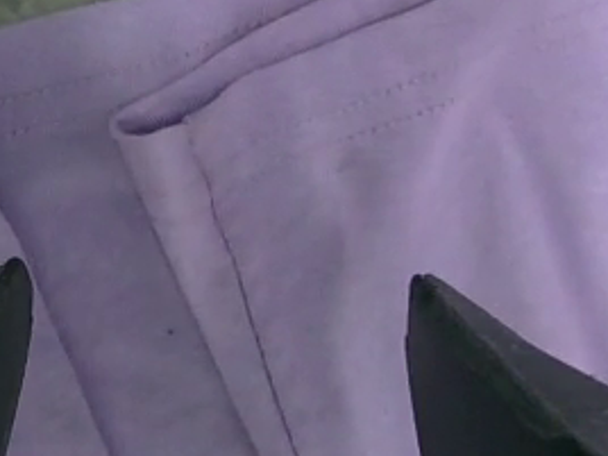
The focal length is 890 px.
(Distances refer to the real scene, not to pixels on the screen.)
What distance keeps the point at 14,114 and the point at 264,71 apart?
0.159ft

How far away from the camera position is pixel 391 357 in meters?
0.206

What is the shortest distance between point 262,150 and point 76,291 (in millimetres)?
47

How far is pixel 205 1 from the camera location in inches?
6.53

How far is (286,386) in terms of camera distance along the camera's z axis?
0.201 meters

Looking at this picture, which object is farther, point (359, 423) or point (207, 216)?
point (359, 423)

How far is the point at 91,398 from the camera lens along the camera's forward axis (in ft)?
0.618

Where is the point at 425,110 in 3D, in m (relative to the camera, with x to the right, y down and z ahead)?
(0.025, -0.025, 0.186)

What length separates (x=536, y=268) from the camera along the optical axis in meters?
0.209

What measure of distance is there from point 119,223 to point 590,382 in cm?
10.3

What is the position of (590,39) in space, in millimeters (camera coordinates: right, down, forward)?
(60, -39, 187)

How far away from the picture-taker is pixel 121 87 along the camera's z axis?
166 mm

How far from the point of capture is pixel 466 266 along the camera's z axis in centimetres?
20.3

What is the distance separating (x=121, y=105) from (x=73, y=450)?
0.253ft

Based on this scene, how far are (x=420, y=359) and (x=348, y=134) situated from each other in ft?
0.192

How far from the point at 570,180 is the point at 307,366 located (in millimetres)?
72

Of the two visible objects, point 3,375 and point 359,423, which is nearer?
point 3,375

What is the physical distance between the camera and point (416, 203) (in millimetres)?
194

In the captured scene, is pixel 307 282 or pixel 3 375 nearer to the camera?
pixel 3 375

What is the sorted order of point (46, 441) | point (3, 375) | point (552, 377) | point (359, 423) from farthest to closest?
point (359, 423), point (46, 441), point (3, 375), point (552, 377)

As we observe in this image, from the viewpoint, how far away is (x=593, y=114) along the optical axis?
19.5 cm

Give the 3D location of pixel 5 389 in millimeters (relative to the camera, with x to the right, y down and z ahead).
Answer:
(-46, 25, 134)

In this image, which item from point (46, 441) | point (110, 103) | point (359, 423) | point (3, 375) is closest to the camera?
point (3, 375)
